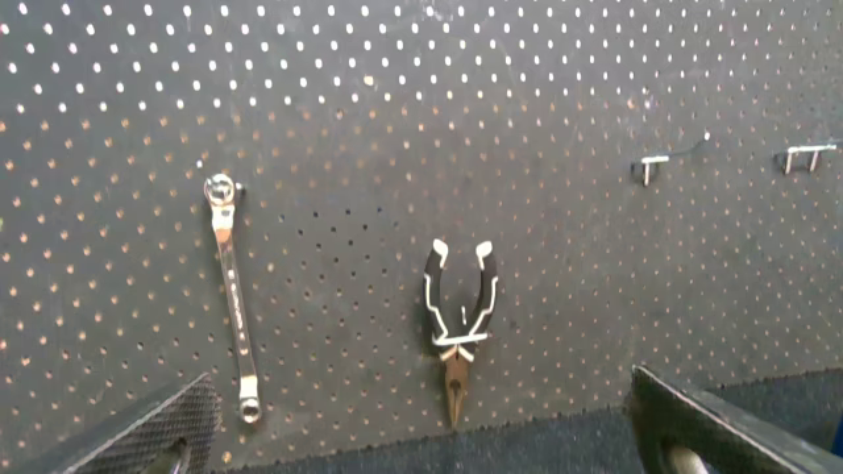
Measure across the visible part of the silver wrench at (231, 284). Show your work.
Actual span: about 19.6 cm
Edges: (221, 174), (244, 420)
Span in pixels = sqrt((244 - 221)^2 + (420 - 174)^2) = 247 px
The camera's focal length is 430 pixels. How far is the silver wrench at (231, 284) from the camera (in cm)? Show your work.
Depth = focal length * actual span / span in pixels = 430 * 19.6 / 247 = 34.1 cm
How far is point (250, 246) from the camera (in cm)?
33.7
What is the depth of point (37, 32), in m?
0.296
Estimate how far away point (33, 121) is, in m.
0.300
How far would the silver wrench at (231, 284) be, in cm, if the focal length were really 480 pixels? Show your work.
Depth = focal length * actual span / span in pixels = 480 * 19.6 / 247 = 38.1 cm
